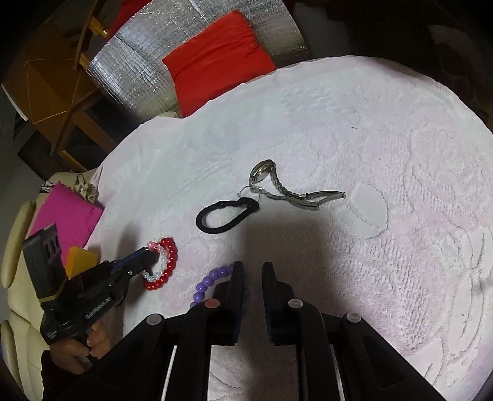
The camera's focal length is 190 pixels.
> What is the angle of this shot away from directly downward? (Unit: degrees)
Approximately 46°.
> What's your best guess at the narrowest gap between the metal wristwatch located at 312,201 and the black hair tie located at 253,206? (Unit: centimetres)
Approximately 1.0 cm.
